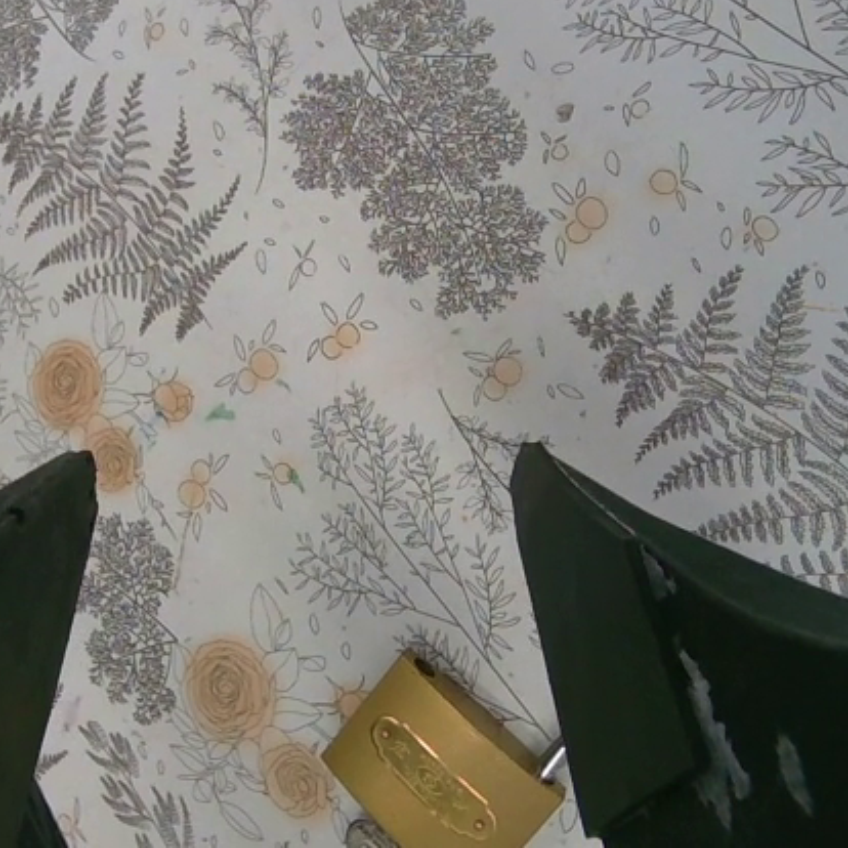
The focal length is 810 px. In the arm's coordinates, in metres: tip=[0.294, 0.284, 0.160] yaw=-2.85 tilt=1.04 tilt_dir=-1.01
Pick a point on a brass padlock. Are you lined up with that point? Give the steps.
Brass padlock: at (422, 754)
Going straight down, the gripper lands at: (477, 463)
Error right in the picture ≈ -0.016 m
Error up in the picture ≈ -0.096 m
Picture right, in the arm's axes = (cos(yaw), sin(yaw)) = (cos(-2.85), sin(-2.85)) = (-0.958, -0.287)
Picture up, in the arm's axes = (-sin(yaw), cos(yaw)) = (0.287, -0.958)
Move = error right × picture right + error up × picture up = -0.016 × (-0.958, -0.287) + (-0.096) × (0.287, -0.958) = (-0.012, 0.097) m
Target = tip + move = (0.294, 0.284) + (-0.012, 0.097) = (0.282, 0.381) m
Distance to move = √((-0.012)² + 0.097²) = 0.098 m
Lined up (within 0.02 m)? 0.098 ≥ 0.02, so no
